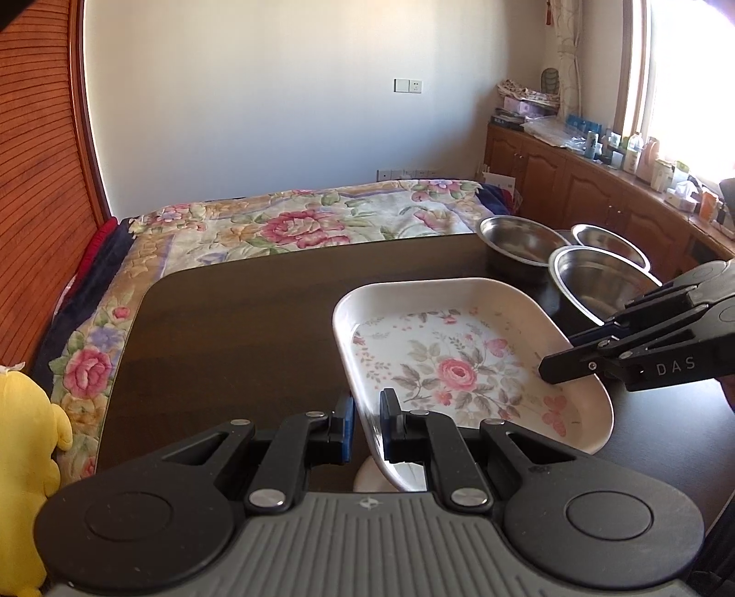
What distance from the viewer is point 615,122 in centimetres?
132.2

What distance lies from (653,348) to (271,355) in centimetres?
27.9

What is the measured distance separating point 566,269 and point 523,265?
5.3cm

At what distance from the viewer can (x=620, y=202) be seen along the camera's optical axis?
3.763ft

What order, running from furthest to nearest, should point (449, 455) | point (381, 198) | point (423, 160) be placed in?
1. point (423, 160)
2. point (381, 198)
3. point (449, 455)

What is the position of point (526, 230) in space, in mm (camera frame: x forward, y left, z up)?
(415, -209, 121)

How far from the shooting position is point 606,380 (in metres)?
0.271

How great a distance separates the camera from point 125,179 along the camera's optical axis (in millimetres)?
1580

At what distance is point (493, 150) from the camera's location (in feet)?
6.542

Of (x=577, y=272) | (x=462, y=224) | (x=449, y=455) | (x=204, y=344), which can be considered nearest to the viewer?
(x=449, y=455)

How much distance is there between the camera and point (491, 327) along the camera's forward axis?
0.738 ft

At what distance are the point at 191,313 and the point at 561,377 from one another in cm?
33.8

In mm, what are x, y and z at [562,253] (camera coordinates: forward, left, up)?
(329, -211, 74)

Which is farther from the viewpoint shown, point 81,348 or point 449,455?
point 81,348

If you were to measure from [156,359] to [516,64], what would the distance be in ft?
8.381

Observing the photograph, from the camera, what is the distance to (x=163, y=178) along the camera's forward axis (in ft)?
5.484

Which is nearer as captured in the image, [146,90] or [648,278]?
[648,278]

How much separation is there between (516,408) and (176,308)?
340 mm

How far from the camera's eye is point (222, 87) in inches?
57.21

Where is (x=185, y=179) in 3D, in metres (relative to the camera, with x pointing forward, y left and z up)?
(1.727, 1.112, 0.847)

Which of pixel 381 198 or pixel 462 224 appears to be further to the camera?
pixel 381 198

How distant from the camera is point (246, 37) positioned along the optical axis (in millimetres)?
1298

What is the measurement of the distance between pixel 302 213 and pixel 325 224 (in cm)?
12.6
